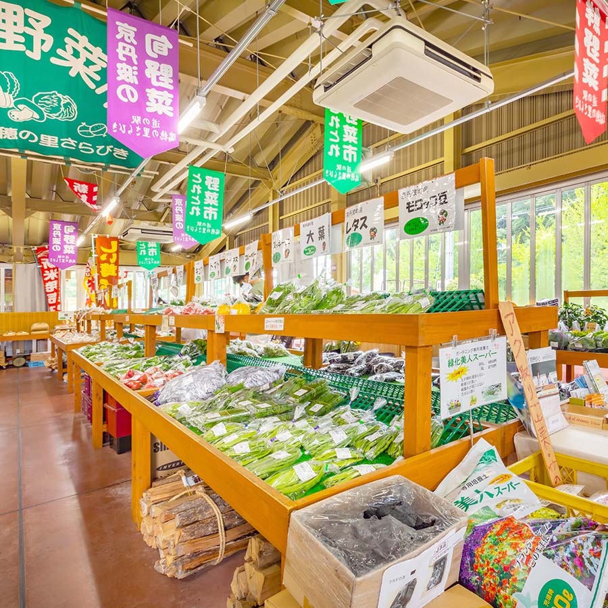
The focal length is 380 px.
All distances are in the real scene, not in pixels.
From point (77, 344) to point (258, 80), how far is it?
5.27m

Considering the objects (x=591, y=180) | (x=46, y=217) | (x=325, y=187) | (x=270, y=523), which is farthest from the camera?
(x=46, y=217)

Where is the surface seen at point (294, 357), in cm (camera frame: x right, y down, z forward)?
(-10, 52, 377)

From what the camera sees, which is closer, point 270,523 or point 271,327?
point 270,523

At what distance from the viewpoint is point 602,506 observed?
3.59ft

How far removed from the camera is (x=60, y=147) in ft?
11.1

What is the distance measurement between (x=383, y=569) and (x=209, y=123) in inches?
330

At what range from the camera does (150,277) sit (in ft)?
19.8

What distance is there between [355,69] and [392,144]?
280 inches

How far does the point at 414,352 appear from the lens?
121cm

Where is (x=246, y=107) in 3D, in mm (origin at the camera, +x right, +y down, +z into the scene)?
(-987, -3395, 6656)

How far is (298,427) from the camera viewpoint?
1766 millimetres

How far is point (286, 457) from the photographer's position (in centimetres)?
147

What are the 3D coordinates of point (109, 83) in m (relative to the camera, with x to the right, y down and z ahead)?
(-1.60, -1.81, 3.16)

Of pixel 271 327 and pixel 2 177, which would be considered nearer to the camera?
pixel 271 327

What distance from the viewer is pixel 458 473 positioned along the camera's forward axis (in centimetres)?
132

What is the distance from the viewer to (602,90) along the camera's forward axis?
321cm

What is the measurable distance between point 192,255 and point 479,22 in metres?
15.6

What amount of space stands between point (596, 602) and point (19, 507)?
3.67m

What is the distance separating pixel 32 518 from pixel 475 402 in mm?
3201

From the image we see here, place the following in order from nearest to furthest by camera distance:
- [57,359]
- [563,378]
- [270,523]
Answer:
[270,523] < [563,378] < [57,359]

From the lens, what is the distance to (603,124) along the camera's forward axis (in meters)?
3.33

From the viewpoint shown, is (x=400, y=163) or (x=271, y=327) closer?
(x=271, y=327)
